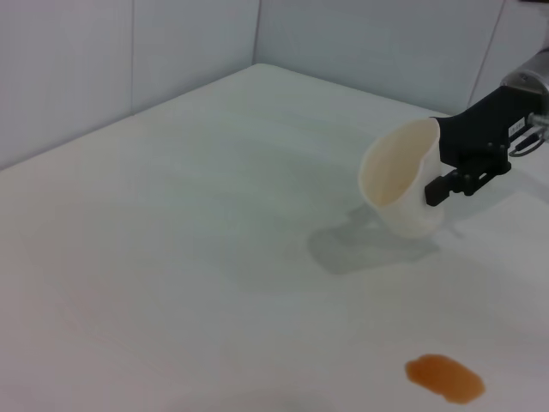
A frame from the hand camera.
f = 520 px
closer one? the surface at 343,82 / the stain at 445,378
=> The stain at 445,378
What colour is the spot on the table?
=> The spot is orange.
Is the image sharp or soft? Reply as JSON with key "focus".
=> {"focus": "soft"}
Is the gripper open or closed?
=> The gripper is closed on the rim of a cup-like object.
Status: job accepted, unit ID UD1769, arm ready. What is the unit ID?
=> UD1769
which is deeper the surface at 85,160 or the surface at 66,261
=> The surface at 85,160
